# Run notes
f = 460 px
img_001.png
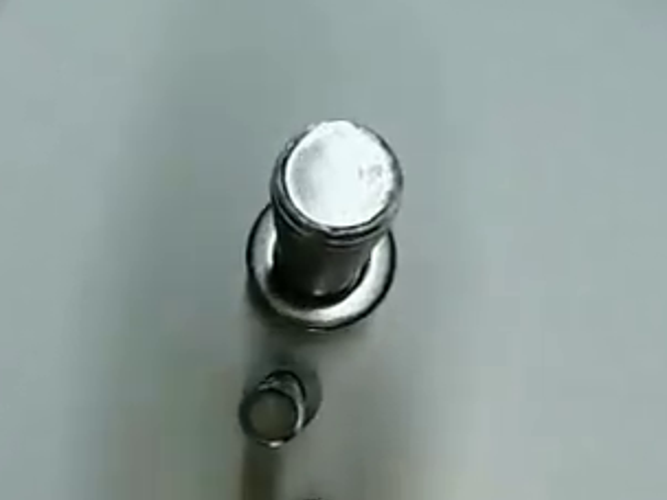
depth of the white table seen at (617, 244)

~0.142 m

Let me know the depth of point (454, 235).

~0.136 m

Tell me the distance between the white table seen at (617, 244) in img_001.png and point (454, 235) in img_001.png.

~0.064 m

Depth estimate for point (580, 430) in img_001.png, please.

~0.125 m

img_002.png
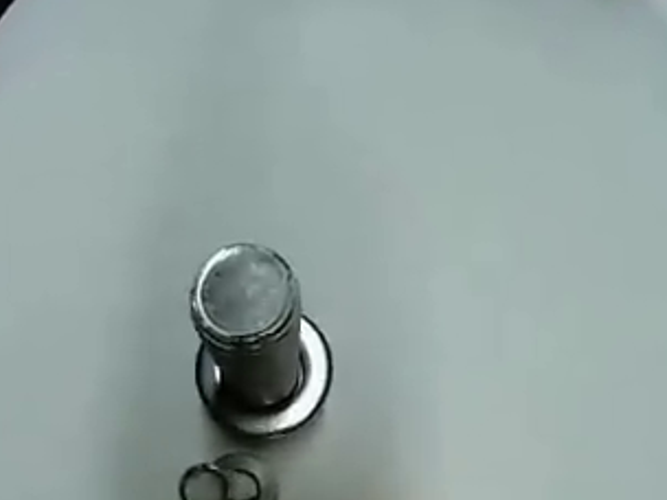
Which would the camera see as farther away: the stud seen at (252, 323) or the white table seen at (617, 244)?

the white table

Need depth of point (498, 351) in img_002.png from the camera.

~0.146 m

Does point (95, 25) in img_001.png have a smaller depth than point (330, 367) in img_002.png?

no

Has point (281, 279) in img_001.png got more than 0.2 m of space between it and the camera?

no

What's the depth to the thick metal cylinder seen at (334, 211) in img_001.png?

~0.063 m

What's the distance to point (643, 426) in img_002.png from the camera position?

~0.136 m

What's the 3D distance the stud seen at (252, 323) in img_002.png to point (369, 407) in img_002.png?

~0.074 m

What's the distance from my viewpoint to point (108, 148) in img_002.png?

~0.176 m

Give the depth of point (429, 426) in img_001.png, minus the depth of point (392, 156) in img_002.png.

-0.060 m

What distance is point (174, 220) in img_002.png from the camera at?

~0.160 m

